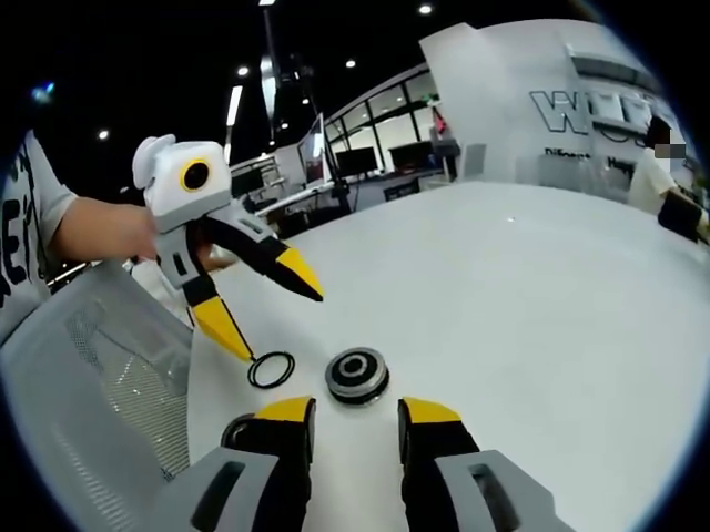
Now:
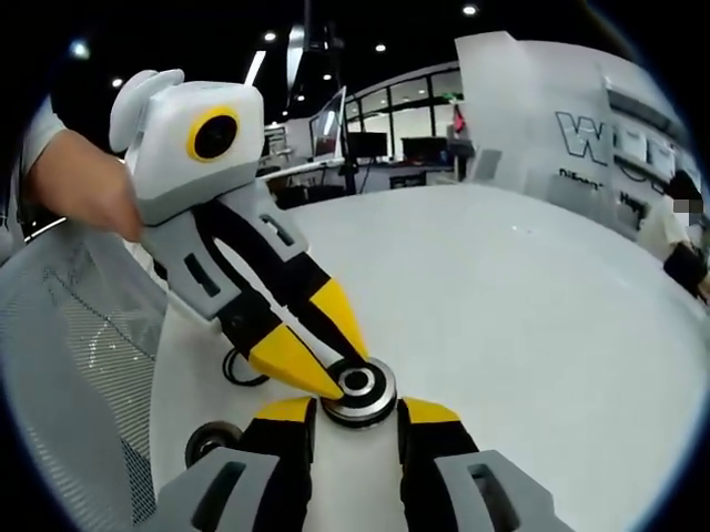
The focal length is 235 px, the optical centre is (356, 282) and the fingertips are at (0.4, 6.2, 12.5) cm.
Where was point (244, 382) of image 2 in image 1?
[266, 385]
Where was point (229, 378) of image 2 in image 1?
[253, 384]
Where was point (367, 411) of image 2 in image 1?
[362, 387]
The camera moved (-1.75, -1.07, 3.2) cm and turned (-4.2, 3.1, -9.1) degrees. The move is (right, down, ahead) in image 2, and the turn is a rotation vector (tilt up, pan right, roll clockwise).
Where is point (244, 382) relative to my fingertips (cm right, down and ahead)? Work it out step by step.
Match in image 1: (266, 385)
Lens distortion: too large to triangulate
Estimated depth ≈ 13.6 cm
Right of the camera ≈ -7.6 cm
Down from the camera ≈ 6.8 cm
Offset = (right, down, depth) − fingertips = (-7.6, 6.8, 13.6) − (0.4, 6.2, 12.5) = (-8.0, 0.6, 1.1) cm
Between the fingers? no
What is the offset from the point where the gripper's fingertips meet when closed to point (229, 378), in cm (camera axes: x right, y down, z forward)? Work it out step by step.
Match in image 1: (253, 384)
Lens distortion: too large to triangulate
Estimated depth ≈ 13.9 cm
Right of the camera ≈ -9.0 cm
Down from the camera ≈ 6.8 cm
Offset = (right, down, depth) − fingertips = (-9.0, 6.8, 13.9) − (0.4, 6.2, 12.5) = (-9.4, 0.6, 1.4) cm
Between the fingers? no
